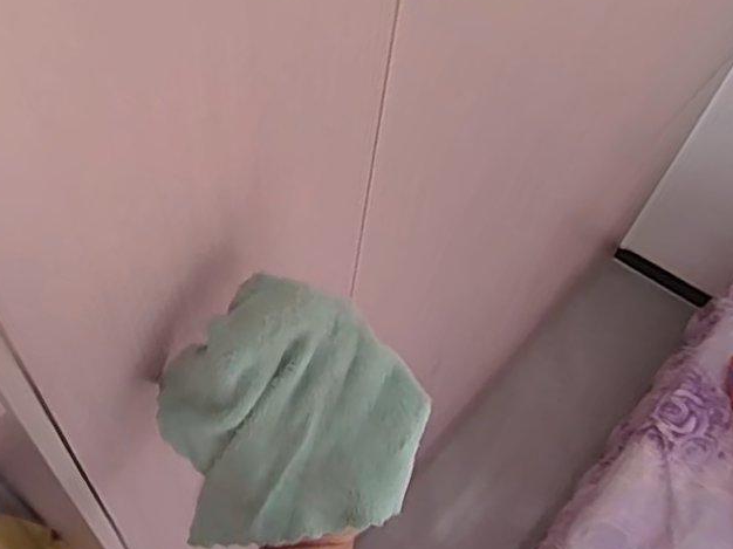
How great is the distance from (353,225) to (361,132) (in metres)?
0.116

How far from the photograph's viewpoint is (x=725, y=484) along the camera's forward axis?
2072 mm

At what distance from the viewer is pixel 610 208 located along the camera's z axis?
241.1cm

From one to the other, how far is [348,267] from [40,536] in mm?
970

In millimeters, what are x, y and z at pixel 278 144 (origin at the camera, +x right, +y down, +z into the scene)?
(-67, -90, 540)

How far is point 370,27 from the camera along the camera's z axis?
1.864ft

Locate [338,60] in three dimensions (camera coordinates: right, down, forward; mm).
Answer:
(-25, -150, 556)

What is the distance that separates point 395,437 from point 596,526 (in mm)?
1640

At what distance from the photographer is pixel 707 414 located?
217.5 cm

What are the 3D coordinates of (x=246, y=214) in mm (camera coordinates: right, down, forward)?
(-92, -42, 547)

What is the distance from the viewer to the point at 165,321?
0.539 meters

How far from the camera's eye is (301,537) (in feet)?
1.689

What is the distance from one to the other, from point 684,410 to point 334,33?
1.972 m

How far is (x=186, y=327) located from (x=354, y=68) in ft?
0.757

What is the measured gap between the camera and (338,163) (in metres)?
0.632

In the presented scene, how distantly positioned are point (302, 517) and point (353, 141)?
1.019ft

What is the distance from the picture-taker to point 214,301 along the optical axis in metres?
0.564

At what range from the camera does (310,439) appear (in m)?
0.529
